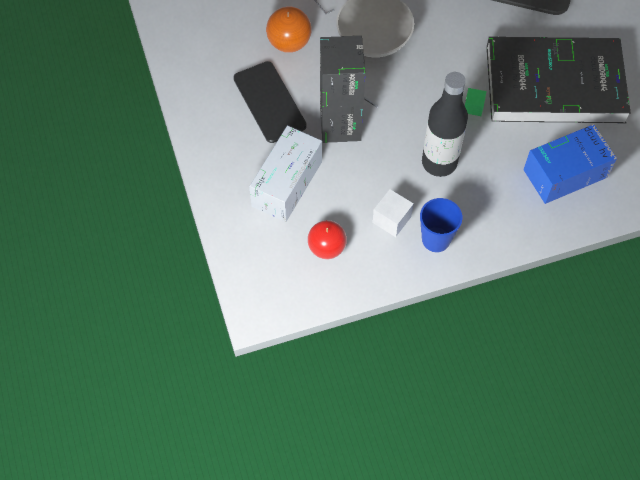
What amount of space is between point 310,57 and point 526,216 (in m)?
0.471

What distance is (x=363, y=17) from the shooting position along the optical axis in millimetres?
1888

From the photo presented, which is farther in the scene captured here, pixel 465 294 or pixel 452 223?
pixel 465 294

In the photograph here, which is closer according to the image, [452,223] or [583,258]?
[452,223]

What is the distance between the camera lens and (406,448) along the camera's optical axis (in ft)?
7.578

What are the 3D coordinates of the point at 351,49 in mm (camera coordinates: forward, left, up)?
(1629, -48, 292)

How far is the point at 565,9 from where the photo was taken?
1.897m

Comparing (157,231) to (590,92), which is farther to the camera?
(157,231)

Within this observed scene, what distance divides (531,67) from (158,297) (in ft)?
3.526

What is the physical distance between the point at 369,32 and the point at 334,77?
11.73 inches

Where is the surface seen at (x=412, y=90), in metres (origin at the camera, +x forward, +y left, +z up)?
(1.830, -0.159, 0.257)

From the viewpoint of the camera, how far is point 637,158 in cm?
176.9

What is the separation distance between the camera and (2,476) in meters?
2.283

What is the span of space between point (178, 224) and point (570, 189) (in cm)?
111.9

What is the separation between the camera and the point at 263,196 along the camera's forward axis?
1674 mm

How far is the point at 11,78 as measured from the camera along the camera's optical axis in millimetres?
2747

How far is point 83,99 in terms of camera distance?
271.8 centimetres
